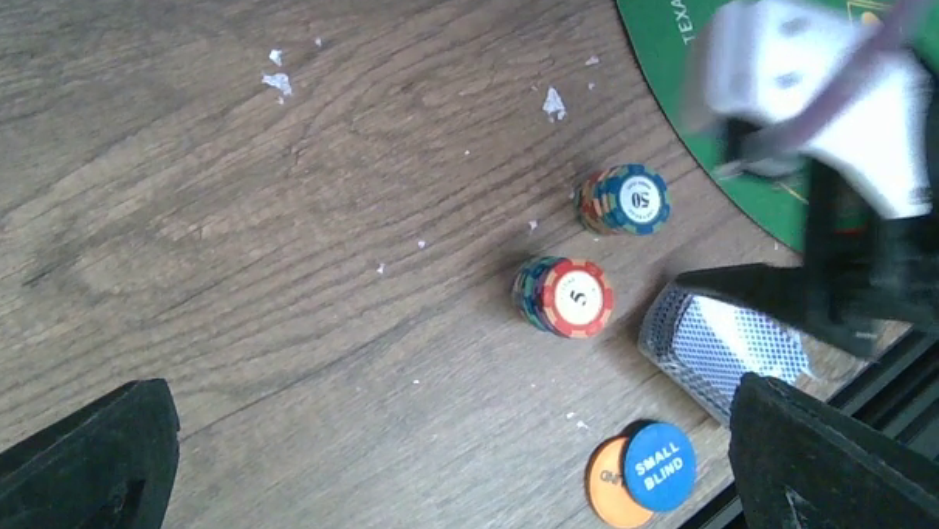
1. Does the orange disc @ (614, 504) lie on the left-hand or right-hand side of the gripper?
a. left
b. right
b.
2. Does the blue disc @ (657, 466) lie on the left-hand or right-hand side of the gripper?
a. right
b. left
a.
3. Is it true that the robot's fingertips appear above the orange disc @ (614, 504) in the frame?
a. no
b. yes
b.
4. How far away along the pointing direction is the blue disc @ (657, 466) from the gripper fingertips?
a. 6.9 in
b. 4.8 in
a.
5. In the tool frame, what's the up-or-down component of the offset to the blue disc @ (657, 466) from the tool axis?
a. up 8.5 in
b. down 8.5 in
b.
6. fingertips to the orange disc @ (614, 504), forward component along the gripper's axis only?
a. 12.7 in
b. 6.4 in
b.
